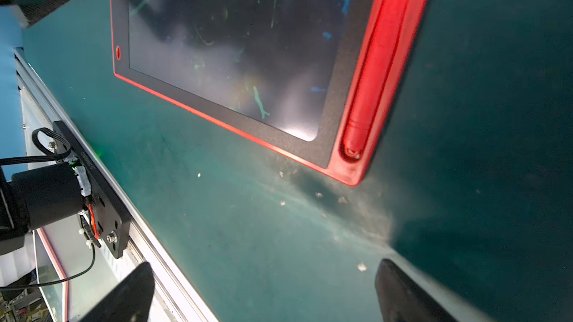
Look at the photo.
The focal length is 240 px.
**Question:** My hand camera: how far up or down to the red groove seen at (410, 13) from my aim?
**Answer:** up by 8.8 centimetres

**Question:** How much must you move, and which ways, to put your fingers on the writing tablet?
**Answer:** left by 2.1 centimetres, up by 7.8 centimetres and forward by 8.6 centimetres

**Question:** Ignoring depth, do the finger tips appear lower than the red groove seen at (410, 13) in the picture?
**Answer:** yes

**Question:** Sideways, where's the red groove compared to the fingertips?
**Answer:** right by 4.9 centimetres

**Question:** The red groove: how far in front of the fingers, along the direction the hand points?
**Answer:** 3.6 centimetres

